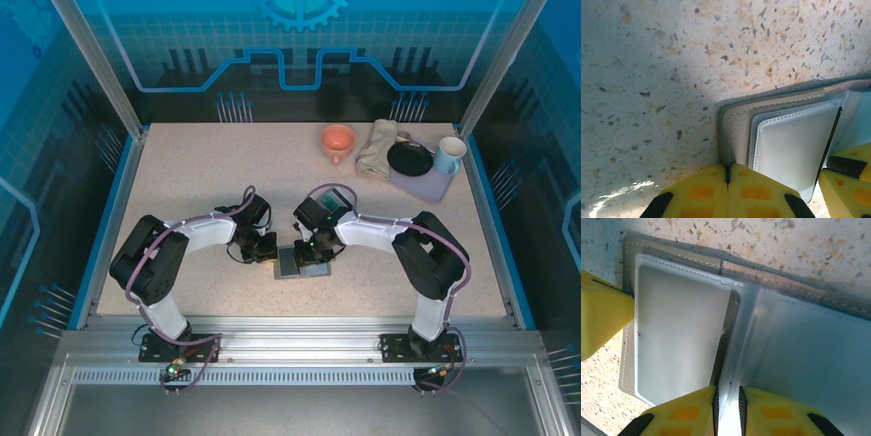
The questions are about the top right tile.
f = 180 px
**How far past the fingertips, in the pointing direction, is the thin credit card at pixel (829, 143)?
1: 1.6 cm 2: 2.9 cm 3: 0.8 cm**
2

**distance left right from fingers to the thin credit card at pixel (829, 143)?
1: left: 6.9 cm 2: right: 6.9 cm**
2

